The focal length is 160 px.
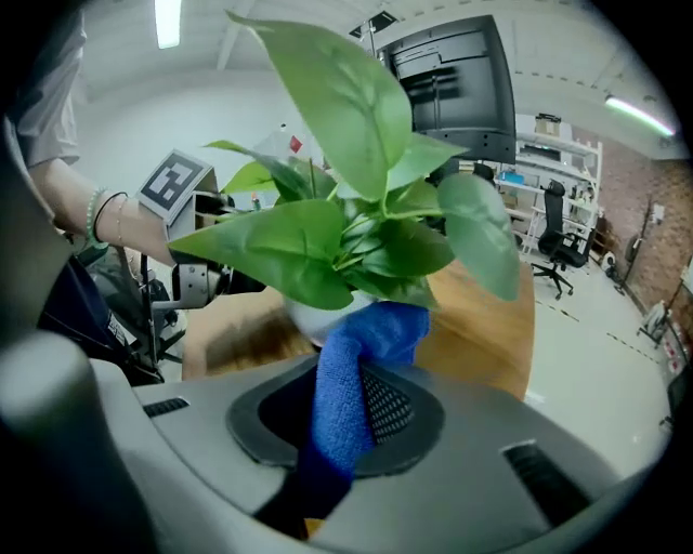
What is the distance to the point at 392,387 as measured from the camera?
66mm

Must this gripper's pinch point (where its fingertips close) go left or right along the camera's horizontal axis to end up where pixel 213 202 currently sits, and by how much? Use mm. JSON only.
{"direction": "left", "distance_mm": 122}

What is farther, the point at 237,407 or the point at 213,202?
the point at 213,202

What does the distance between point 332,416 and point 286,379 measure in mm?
29

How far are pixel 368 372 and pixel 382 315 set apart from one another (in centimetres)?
4.2

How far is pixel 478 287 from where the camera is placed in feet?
0.73

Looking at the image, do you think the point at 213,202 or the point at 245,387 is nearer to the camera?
the point at 245,387

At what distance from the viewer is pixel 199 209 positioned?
12.0 cm

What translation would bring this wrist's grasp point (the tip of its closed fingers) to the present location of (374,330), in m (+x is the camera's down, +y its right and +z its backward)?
(-0.016, 0.027, -0.001)

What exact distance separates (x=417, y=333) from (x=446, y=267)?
0.732 feet

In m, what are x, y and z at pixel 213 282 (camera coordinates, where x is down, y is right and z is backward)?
(0.006, -0.129, -0.136)

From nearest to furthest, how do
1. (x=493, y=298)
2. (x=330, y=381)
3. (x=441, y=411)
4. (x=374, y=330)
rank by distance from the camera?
1. (x=441, y=411)
2. (x=330, y=381)
3. (x=374, y=330)
4. (x=493, y=298)

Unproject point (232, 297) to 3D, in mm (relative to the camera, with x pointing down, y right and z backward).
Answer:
(37, -203, -262)

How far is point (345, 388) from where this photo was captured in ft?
0.25

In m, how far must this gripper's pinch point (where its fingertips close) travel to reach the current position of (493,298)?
0.25

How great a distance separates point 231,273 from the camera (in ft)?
0.58

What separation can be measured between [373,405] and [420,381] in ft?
0.10

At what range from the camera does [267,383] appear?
0.213 feet

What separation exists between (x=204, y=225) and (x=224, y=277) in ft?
0.21

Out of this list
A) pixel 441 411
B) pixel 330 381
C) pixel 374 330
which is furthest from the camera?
pixel 374 330

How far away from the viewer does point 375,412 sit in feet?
0.24

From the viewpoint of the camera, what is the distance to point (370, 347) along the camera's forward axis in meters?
0.10

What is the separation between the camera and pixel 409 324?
4.55 inches

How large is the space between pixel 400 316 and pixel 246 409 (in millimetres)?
107

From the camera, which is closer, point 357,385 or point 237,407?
point 237,407

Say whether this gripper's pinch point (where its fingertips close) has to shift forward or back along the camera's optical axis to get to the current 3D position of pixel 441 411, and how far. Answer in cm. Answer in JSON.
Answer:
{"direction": "back", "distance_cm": 6.2}

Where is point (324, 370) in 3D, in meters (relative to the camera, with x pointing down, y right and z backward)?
(0.053, -0.011, -0.084)
